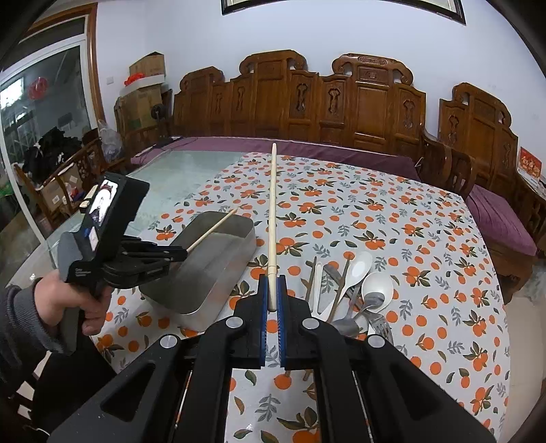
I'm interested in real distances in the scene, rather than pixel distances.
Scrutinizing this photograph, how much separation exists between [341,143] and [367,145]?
16.4 centimetres

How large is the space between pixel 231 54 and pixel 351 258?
5.729ft

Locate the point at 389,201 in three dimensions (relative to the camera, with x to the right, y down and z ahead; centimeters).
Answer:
(31.0, -7.5, 49.1)

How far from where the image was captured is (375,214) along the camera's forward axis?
45.0 cm

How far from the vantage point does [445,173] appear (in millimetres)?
551

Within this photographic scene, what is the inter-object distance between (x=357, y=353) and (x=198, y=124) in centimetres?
195.2

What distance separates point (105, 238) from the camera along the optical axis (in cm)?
14.3

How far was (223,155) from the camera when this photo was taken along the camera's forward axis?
0.816 m

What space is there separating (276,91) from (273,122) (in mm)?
235

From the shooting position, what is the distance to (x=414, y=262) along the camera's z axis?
12.89 inches

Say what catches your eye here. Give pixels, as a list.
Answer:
- tray (218, 269)

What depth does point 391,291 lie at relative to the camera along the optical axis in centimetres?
27.3

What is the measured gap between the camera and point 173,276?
339mm

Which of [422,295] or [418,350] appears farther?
[422,295]

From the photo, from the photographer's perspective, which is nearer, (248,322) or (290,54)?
(248,322)

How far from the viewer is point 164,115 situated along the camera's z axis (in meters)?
1.547

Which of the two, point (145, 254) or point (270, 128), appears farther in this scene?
point (270, 128)

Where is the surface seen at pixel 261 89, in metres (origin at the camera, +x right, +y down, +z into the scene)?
(-0.073, -1.011, 1.266)
